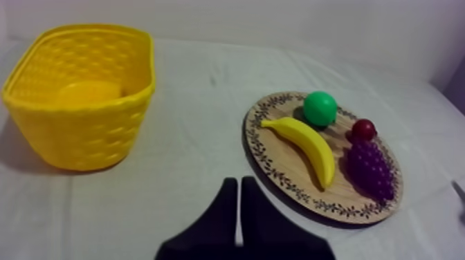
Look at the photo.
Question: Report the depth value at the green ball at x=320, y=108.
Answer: about 18.6 in

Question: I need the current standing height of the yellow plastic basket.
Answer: about 4.6 in

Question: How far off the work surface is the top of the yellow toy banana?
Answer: about 1.5 in

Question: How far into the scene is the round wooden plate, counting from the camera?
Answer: about 15.8 in

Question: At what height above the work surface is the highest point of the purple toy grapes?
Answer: about 2.0 in

